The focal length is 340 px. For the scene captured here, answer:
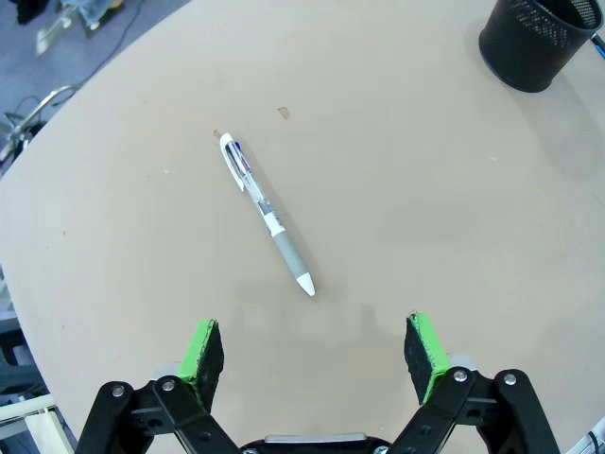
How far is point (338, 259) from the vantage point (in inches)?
9.67

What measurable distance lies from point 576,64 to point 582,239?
17.9 centimetres

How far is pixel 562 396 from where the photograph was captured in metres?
0.206

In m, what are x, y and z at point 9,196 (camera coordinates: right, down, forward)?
(-0.354, -0.043, 0.305)

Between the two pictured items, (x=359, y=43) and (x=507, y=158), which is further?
(x=359, y=43)

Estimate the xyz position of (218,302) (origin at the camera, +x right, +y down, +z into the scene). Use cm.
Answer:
(-6.4, 5.4, 25.5)

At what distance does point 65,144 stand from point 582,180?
1.652 ft

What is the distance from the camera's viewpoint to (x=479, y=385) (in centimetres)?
9.2

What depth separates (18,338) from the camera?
901 millimetres

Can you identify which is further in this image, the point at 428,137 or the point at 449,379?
the point at 428,137

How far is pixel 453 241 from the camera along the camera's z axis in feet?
0.772

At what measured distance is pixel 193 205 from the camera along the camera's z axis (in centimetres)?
26.6

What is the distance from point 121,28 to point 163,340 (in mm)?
1764

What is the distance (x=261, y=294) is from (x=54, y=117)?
31.4 centimetres

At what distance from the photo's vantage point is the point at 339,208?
250 mm

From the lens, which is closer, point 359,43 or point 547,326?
point 547,326

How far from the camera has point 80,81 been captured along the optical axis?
1.355 m

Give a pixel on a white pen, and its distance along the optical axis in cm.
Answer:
[266, 215], 24.8 cm
